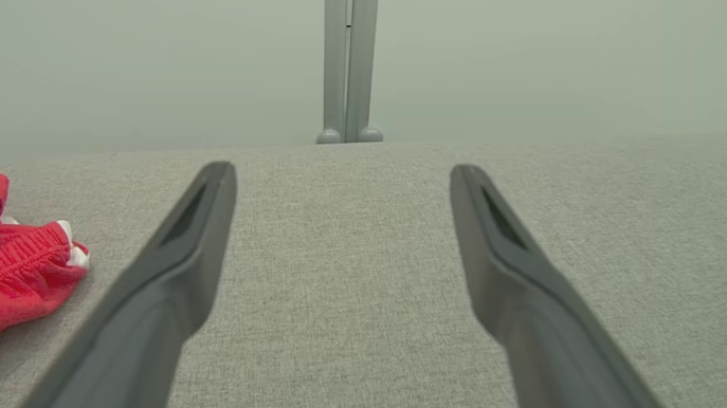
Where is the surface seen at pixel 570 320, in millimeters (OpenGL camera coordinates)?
(28, -16, -74)

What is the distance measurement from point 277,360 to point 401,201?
16.5 centimetres

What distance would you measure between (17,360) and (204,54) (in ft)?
1.777

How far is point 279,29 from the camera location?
0.707 metres

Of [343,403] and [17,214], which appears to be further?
[17,214]

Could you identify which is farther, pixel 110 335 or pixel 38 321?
pixel 38 321

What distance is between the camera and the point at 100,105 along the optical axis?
0.708 metres

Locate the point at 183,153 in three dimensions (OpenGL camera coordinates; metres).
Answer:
(-0.164, 0.046, -0.459)

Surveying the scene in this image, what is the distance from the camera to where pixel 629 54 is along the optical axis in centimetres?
85.2

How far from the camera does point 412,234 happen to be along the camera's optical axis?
1.154 feet

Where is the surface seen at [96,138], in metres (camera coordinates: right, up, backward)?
(-0.395, 0.096, -0.733)

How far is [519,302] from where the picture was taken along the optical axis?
3.12 inches

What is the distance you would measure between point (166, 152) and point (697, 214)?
1.422 ft

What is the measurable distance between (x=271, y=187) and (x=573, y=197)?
231mm

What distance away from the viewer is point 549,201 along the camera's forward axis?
399 mm

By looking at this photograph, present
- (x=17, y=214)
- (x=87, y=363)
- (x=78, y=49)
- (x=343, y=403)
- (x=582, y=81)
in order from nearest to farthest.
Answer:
1. (x=87, y=363)
2. (x=343, y=403)
3. (x=17, y=214)
4. (x=78, y=49)
5. (x=582, y=81)

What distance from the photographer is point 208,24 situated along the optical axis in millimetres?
681

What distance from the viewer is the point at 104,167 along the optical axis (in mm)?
423

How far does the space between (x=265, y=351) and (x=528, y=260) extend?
0.208m

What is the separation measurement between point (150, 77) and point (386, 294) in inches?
22.01

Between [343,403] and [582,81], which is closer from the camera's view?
[343,403]

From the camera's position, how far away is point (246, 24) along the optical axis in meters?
0.693

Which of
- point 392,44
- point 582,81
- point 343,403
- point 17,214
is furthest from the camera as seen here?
point 582,81
